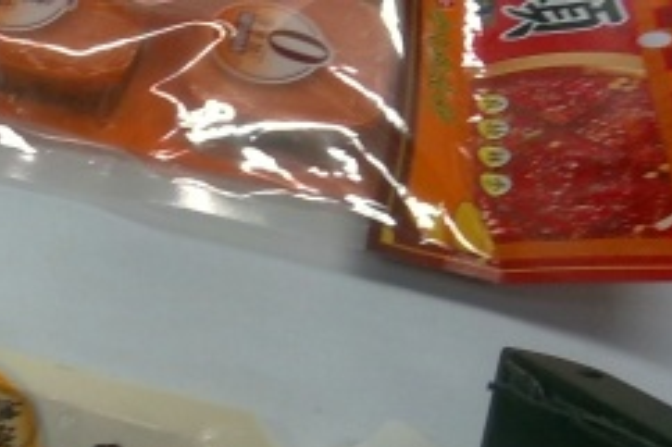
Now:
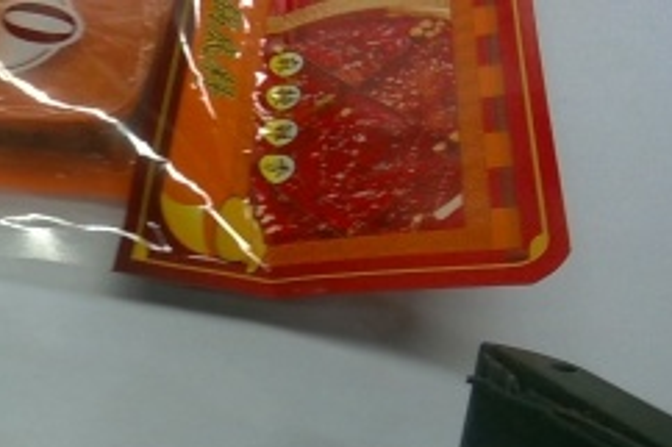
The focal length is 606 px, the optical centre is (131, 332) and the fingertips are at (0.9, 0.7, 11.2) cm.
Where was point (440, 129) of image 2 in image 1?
[649, 161]
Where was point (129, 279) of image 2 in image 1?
[373, 260]
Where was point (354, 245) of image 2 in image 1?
[579, 246]
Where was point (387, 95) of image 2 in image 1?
[593, 133]
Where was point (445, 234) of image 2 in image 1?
[668, 241]
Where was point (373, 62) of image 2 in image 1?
[576, 107]
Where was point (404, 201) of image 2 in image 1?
[623, 214]
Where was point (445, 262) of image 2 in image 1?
out of view
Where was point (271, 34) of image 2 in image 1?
[476, 79]
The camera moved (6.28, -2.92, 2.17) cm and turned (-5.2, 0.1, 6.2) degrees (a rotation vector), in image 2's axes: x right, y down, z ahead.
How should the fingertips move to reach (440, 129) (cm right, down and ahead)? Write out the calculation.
In image 1: (649, 161)
Lens distortion: small
Corrected for the turn = (649, 161) rotated by (5.2, -0.1, -6.2) degrees = (640, 43)
Shift in x = 640 - 440 = 200 px
Pixels from centre = 640 - 131 = 509 px
Depth = (focal length * move right - pixels from centre * move ahead) / shift = (606 * 6.28 - 509 * 2.17) / 200 = (3805.68 - 1104.53) / 200 = 2701.15 / 200 = 13.5 cm
Right of the camera = (x - centre x) * depth / focal length = (440 - 131) * 13.5 / 606 = 6.9 cm
Down from the camera = (y - centre y) * depth / focal length = (129 - 332) * 13.5 / 606 = -4.5 cm
From the fingertips = (right, down, depth) - fingertips = (6.9, -4.5, 13.5) - (0.9, 0.7, 11.2) = (6.0, -5.2, 2.3) cm
Is that point where the fingertips would close? no
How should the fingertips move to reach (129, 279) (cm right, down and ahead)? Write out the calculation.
In image 1: (373, 260)
Lens distortion: small
Corrected for the turn = (373, 260) rotated by (5.2, -0.1, -6.2) degrees = (364, 177)
Shift in x = 364 - 129 = 235 px
Pixels from centre = 364 - 131 = 233 px
Depth = (focal length * move right - pixels from centre * move ahead) / shift = (606 * 6.28 - 233 * 2.17) / 235 = (3805.68 - 505.61) / 235 = 3300.07 / 235 = 14.0 cm
Right of the camera = (x - centre x) * depth / focal length = (129 - 131) * 14.0 / 606 = 0.0 cm
Down from the camera = (y - centre y) * depth / focal length = (279 - 332) * 14.0 / 606 = -1.2 cm
From the fingertips = (right, down, depth) - fingertips = (0.0, -1.2, 14.0) - (0.9, 0.7, 11.2) = (-0.9, -1.9, 2.8) cm
Is that point where the fingertips would close? no
